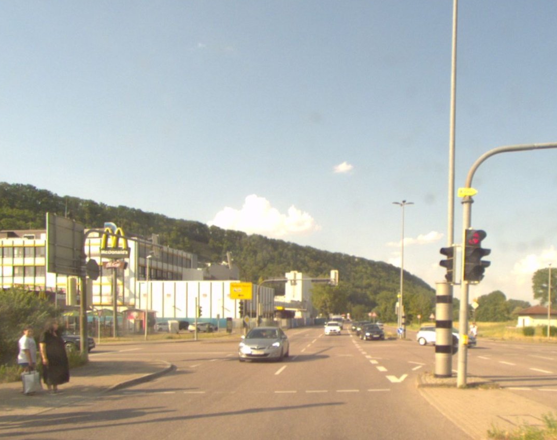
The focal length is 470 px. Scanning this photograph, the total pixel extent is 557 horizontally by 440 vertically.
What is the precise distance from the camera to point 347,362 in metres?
18.8

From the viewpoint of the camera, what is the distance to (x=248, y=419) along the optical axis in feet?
25.8

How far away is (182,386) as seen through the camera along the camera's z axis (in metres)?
12.4

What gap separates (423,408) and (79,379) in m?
9.63

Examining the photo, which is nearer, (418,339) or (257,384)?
(257,384)

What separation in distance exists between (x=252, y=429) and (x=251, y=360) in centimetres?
1122

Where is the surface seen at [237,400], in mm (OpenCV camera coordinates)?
(-902, 3902, 9842)

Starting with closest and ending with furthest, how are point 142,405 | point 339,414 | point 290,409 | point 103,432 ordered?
point 103,432 → point 339,414 → point 290,409 → point 142,405

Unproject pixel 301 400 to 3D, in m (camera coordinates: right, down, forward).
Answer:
(0.49, 3.85, 9.62)

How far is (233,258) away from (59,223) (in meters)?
14.6

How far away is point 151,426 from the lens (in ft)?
24.9

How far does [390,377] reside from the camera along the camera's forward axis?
1306cm

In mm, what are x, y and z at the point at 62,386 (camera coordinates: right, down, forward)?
(-4647, 3602, 10201)

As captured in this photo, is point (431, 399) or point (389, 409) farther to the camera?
point (431, 399)

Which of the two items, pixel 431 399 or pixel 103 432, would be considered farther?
pixel 431 399

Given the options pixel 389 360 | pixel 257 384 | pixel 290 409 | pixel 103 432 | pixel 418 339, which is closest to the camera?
pixel 103 432

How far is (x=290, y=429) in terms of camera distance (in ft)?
22.7

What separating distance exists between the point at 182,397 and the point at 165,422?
2854mm

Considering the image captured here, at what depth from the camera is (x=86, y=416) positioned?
873cm

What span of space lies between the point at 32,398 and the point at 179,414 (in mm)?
3815

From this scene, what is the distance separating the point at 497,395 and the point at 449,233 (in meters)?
4.33

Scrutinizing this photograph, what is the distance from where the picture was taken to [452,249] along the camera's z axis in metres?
11.9

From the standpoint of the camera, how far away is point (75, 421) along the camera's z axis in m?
8.30
